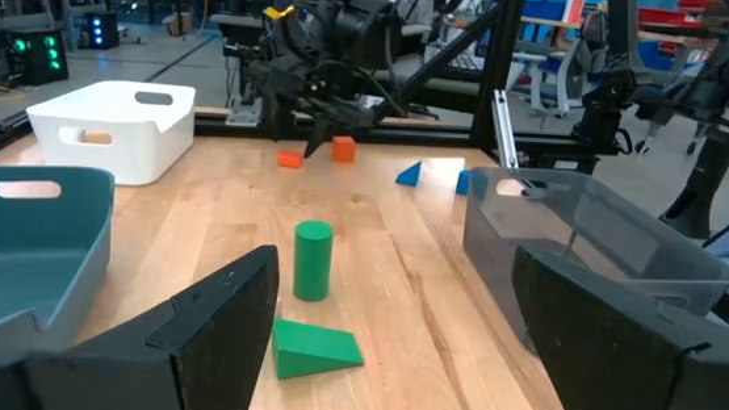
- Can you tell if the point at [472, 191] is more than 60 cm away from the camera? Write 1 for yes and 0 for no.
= 0
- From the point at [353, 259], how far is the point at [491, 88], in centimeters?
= 46.4
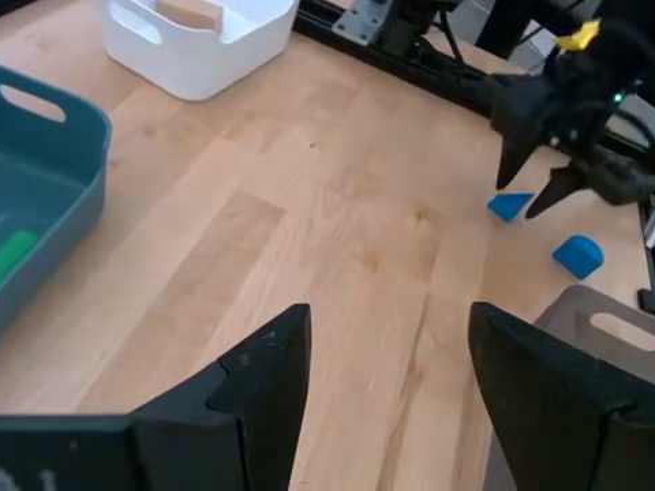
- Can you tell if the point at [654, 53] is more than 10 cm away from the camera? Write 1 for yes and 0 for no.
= 1
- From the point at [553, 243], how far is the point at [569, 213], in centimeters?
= 6.3
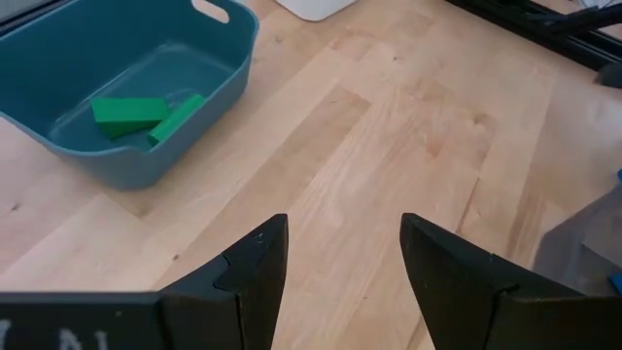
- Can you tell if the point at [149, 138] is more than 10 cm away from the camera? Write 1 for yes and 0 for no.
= 1
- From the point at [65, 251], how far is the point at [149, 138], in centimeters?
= 10.8
